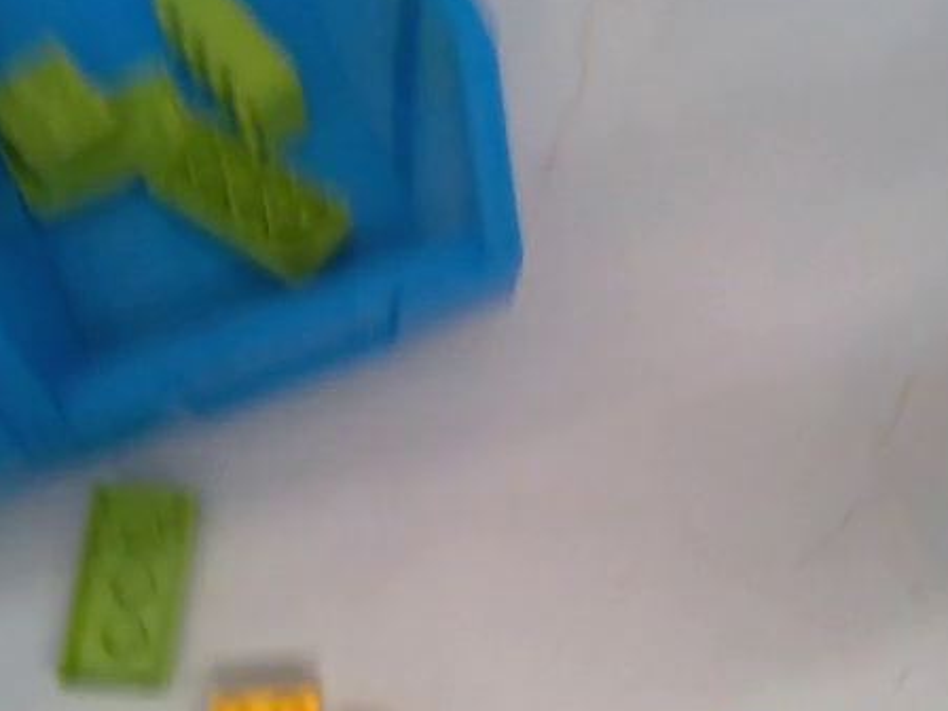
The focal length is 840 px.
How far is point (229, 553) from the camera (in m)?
0.28
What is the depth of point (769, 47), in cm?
36.1
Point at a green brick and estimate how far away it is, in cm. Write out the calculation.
Position in the image: (140, 527)
Edges: (114, 684), (148, 488)
Size in the image = √((148 - 114)² + (684 - 488)²) = 199 px
Actual size ≈ 6.1 cm
Distance = focal length × actual size / size in the image = 840 × 6.1 / 199 = 25.7 cm
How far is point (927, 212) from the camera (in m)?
0.35
